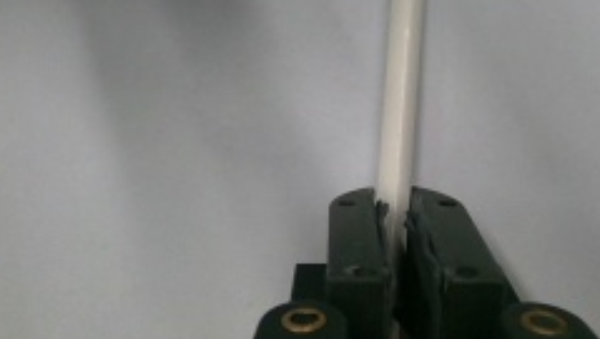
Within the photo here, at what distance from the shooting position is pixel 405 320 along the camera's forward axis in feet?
0.274

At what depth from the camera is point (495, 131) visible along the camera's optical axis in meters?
0.120

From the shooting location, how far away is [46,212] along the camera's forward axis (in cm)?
12.9

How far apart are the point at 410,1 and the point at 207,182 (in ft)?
0.220

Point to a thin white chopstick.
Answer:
(402,56)

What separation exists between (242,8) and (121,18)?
0.033 metres

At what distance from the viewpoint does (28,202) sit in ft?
0.430

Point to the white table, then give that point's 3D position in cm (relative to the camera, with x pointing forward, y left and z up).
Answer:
(58, 144), at (13.6, 5.8, 0.6)

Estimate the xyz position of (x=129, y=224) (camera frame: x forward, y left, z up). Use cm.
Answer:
(12.4, 3.8, -1.2)

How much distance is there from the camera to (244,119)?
13.1 centimetres

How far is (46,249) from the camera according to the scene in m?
0.125

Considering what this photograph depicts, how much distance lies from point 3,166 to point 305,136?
0.074 metres

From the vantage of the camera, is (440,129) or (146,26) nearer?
(440,129)

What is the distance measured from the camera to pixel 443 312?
0.067 metres

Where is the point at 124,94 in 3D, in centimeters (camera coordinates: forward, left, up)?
(14.0, 4.3, 1.9)

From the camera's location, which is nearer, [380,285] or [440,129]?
[380,285]

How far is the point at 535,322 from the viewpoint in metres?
0.062

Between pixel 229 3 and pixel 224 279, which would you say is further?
pixel 229 3

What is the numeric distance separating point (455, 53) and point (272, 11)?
0.158 feet
